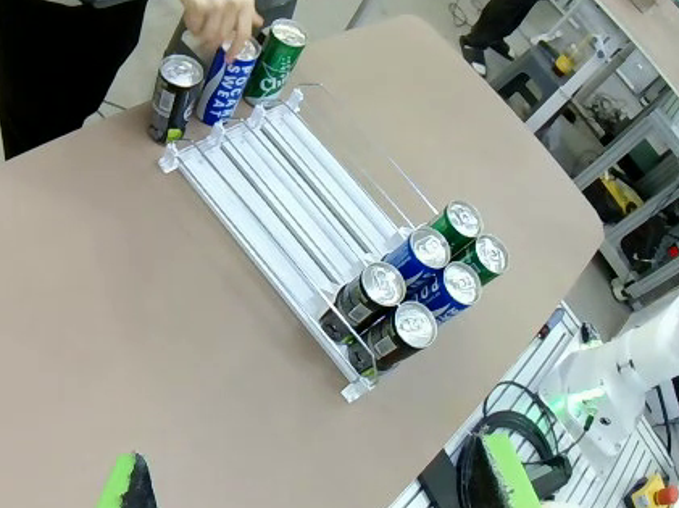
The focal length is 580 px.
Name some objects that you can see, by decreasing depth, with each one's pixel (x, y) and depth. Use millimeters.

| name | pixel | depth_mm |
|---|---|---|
| white can rack | [297, 184] | 777 |
| green soda can | [286, 41] | 716 |
| green soda can | [460, 221] | 657 |
| green soda can | [487, 255] | 649 |
| black soda can | [179, 78] | 648 |
| black soda can | [379, 287] | 596 |
| black soda can | [410, 328] | 588 |

